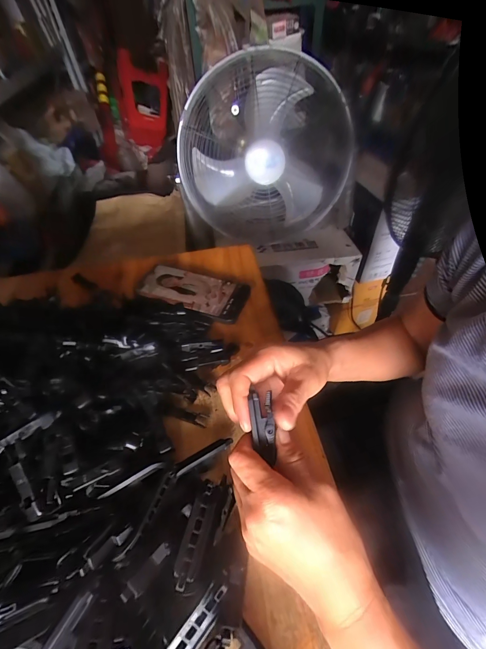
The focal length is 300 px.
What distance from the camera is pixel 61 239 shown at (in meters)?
1.185

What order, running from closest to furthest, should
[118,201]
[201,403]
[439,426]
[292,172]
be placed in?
[439,426], [201,403], [292,172], [118,201]

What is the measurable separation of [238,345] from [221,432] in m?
0.114

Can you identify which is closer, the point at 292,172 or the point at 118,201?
the point at 292,172

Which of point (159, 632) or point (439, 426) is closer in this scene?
point (159, 632)

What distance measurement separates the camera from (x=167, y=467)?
0.277 metres

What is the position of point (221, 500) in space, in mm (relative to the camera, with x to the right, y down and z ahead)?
(-18, 150, 258)

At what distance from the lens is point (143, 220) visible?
3.757 feet

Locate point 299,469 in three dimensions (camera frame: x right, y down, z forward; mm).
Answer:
(40, 103, 216)

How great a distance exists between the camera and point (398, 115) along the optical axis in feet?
4.285

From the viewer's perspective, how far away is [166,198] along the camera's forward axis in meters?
1.160

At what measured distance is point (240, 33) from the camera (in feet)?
1.990

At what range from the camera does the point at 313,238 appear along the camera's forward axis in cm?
95.0

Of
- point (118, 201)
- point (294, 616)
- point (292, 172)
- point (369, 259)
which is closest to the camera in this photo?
point (294, 616)

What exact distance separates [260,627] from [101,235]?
126.1cm

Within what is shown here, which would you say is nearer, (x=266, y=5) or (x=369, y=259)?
(x=266, y=5)

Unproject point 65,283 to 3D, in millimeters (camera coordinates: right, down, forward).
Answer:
(-291, -67, 494)

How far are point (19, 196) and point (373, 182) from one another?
1190 millimetres

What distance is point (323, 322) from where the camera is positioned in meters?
1.266

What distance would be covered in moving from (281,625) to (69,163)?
7.448 ft

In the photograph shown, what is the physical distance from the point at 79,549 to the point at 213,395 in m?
0.175

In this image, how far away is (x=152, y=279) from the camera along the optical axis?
462 mm

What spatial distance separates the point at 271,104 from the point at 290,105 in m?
0.052
